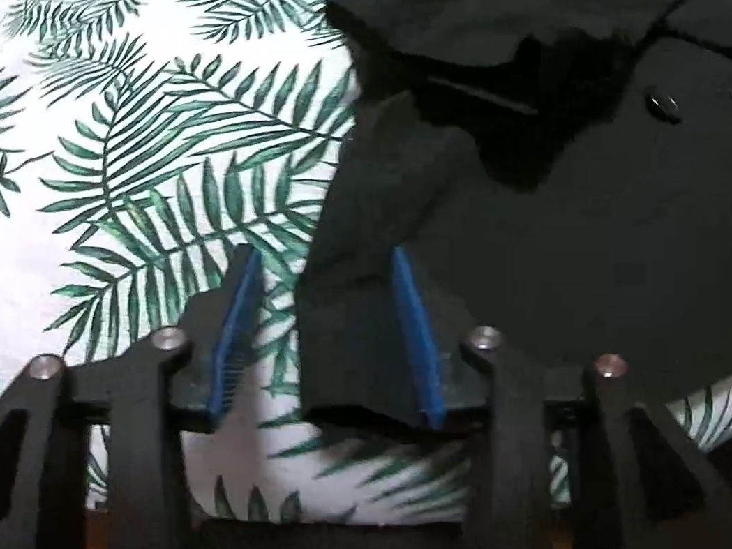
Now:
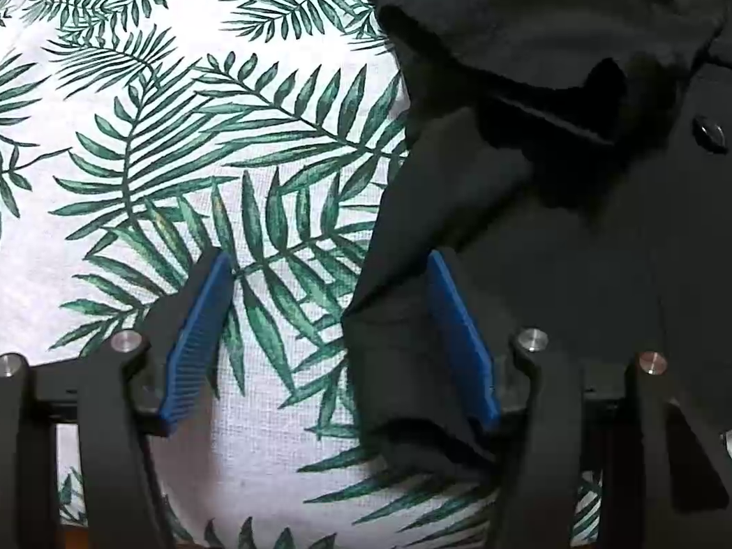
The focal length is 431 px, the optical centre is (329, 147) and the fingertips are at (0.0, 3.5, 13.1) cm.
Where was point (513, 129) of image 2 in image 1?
[453, 108]
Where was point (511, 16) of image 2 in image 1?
[446, 2]
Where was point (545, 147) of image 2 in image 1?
[484, 124]
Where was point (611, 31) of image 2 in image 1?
[541, 9]
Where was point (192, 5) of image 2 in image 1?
[161, 12]
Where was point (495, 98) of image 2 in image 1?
[430, 80]
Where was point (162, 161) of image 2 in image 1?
[138, 159]
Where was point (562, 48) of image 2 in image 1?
[491, 28]
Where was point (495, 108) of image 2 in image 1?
[430, 89]
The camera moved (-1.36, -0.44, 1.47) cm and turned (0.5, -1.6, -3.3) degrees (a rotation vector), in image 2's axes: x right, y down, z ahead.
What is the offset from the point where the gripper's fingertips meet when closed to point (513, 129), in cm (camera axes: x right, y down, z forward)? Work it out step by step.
In image 1: (453, 108)
Lens distortion: too large to triangulate
Estimated depth ~ 14.2 cm
Right of the camera ~ 6.5 cm
Down from the camera ~ -0.6 cm
Offset = (right, down, depth) - fingertips = (6.5, -0.6, 14.2) - (0.0, 3.5, 13.1) = (6.5, -4.1, 1.1) cm
Between the fingers? no
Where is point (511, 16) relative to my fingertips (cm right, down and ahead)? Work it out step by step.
In image 1: (446, 2)
Lens distortion: too large to triangulate
Estimated depth ~ 15.0 cm
Right of the camera ~ 7.0 cm
Down from the camera ~ -5.1 cm
Offset = (right, down, depth) - fingertips = (7.0, -5.1, 15.0) - (0.0, 3.5, 13.1) = (7.0, -8.6, 1.9) cm
Between the fingers? no
